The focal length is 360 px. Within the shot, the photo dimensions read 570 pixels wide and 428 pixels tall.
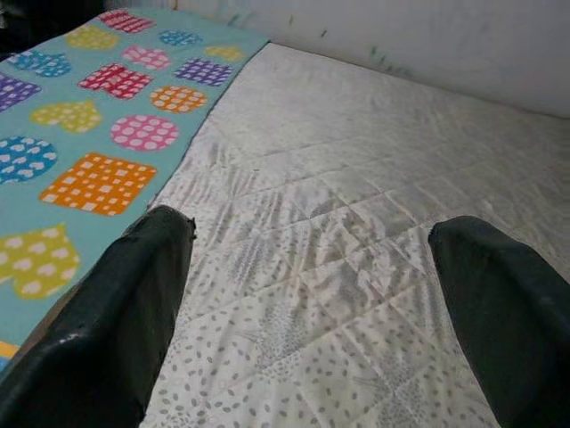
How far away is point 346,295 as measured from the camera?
52.2 cm

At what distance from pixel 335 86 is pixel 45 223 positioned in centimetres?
84.2

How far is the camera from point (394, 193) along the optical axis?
0.734m

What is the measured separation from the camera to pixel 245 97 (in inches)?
36.10

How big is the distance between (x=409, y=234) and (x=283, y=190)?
238 mm

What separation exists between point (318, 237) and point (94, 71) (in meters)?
0.675

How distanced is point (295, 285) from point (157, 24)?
3.294 ft

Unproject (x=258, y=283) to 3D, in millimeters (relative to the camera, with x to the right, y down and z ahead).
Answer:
(-34, 103, 508)

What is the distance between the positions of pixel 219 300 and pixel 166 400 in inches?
5.22

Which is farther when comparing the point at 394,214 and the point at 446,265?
the point at 394,214

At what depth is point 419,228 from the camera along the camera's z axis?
66.5 cm

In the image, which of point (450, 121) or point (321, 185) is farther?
point (450, 121)

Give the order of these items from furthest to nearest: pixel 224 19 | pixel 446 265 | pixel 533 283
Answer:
pixel 224 19 > pixel 446 265 > pixel 533 283

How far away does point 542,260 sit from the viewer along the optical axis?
71 millimetres

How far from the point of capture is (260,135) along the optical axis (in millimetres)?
802

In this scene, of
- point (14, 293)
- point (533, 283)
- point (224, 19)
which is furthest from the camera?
point (224, 19)

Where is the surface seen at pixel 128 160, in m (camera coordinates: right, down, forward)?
(-0.278, -0.090, 0.657)

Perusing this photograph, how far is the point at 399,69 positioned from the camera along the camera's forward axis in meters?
1.268

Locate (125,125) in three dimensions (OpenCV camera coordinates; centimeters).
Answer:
(-31.6, -16.9, 73.1)

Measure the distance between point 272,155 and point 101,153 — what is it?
31.7 centimetres

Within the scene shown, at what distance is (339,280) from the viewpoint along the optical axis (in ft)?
1.768

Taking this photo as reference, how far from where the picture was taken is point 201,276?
1.640 ft
